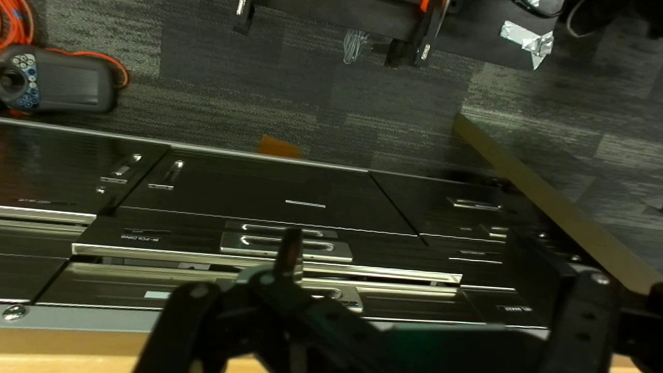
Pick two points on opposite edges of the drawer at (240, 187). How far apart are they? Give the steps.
True span ~ 54.9 cm
Endpoints: (146, 177), (391, 204)
Span in pixels = sqrt((391 - 146)**2 + (204 - 177)**2) = 246 px
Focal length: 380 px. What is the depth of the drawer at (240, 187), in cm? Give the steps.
Depth = focal length * true span / span in pixels = 380 * 54.9 / 246 = 84.8 cm
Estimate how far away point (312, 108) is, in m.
1.241
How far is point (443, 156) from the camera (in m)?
1.369
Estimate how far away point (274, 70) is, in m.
1.185
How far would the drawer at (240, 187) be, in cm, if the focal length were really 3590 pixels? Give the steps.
Depth = focal length * true span / span in pixels = 3590 * 54.9 / 246 = 801.2 cm
